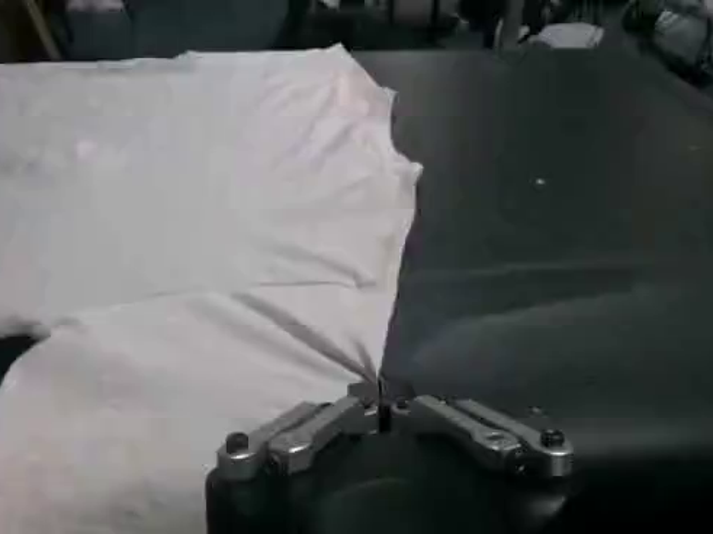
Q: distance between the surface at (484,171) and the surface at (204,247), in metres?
0.246
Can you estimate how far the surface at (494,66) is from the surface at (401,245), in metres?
0.405
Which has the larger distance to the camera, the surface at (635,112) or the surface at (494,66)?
surface at (494,66)
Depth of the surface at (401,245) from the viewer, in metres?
0.336
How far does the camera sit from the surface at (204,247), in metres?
0.338
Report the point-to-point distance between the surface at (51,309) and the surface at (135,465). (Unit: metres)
0.131
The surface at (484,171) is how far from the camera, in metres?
0.419
